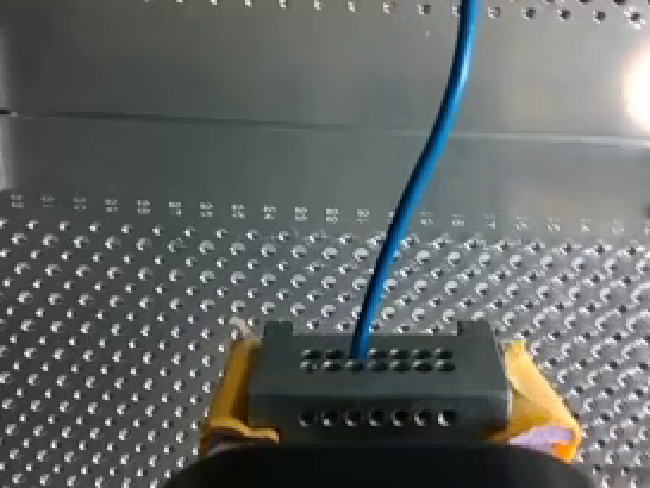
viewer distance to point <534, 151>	17.0 inches
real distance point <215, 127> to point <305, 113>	2.2 inches
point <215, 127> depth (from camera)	17.5 inches
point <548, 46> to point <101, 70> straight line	10.4 inches
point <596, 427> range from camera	18.9 inches
